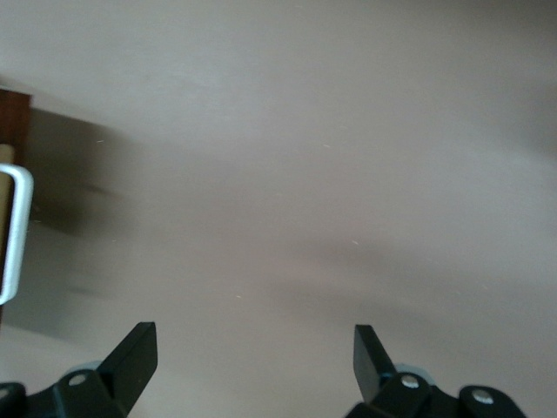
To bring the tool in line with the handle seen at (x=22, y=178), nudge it left.
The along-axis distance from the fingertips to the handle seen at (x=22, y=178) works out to 0.213 metres.
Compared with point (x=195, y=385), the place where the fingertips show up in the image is higher.
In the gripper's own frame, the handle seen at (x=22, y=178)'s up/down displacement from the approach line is 0.071 metres up.
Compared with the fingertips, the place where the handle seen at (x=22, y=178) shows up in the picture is higher.
